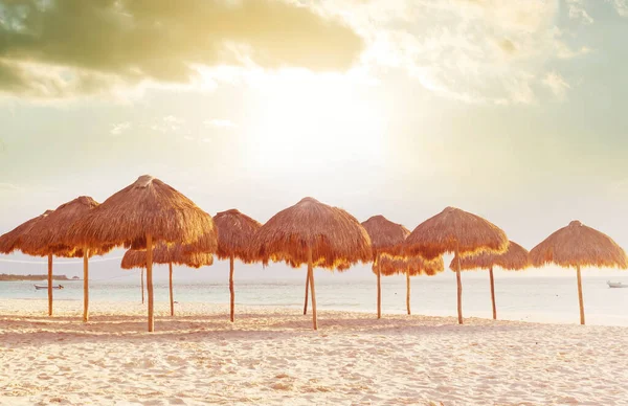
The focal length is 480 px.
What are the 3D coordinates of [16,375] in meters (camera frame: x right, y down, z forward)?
(-3.55, 2.05, 5.75)

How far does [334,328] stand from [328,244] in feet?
6.96

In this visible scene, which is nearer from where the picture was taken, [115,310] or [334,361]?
[334,361]

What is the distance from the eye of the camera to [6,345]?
7.64 m

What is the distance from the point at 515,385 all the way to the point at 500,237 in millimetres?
7623

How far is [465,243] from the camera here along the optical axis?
12.7 metres

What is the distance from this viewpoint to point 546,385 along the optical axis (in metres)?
5.88

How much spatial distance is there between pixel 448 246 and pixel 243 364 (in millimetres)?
8034

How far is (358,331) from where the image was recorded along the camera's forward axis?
426 inches

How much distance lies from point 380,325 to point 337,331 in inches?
78.2

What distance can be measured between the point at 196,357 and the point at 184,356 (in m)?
0.17

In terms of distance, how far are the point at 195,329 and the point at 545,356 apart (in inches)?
284

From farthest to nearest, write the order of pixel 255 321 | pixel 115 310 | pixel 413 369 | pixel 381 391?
1. pixel 115 310
2. pixel 255 321
3. pixel 413 369
4. pixel 381 391

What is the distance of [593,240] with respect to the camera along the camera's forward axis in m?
14.0

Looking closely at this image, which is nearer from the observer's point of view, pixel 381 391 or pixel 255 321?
pixel 381 391

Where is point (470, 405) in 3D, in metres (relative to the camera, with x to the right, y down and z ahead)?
(1.60, 2.07, 4.95)

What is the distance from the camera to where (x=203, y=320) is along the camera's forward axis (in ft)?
44.8

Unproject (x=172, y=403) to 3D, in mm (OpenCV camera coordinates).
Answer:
(-1394, 1971, 4746)

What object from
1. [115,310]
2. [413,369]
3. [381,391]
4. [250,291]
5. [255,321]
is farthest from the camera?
[250,291]

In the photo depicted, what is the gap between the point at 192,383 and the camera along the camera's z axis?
5660mm

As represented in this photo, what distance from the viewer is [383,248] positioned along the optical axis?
15172mm

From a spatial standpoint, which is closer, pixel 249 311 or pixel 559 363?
pixel 559 363

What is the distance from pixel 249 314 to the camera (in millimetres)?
17312
